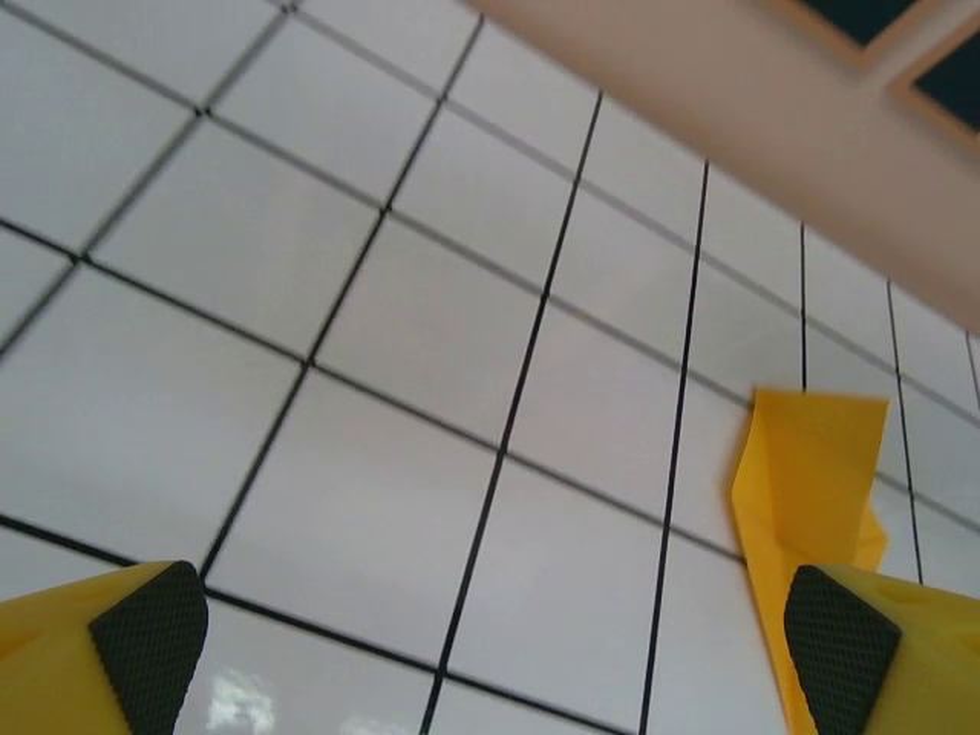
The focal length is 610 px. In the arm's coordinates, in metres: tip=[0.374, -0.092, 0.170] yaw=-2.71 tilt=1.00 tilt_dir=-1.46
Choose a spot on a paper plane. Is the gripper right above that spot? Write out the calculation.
Paper plane: pixel (810, 467)
Going straight down, the gripper lands at: (299, 636)
Offset right in the picture ~ 0.268 m
Offset up in the picture ~ 0.094 m
Picture right, in the arm's axes = (cos(yaw), sin(yaw)) = (cos(-2.71), sin(-2.71)) = (-0.908, -0.418)
Picture up, in the arm's axes = (-sin(yaw), cos(yaw)) = (0.418, -0.908)
Move = offset right * picture right + offset up * picture up = 0.268 * (-0.908, -0.418) + 0.094 * (0.418, -0.908) = (-0.204, -0.197) m
New position = tip + move = (0.374, -0.092) + (-0.204, -0.197) = (0.170, -0.289) m
Distance to move = sqrt((-0.204)**2 + (-0.197)**2) = 0.284 m
Lined up (within 0.02 m)? 0.284 >= 0.02, so no
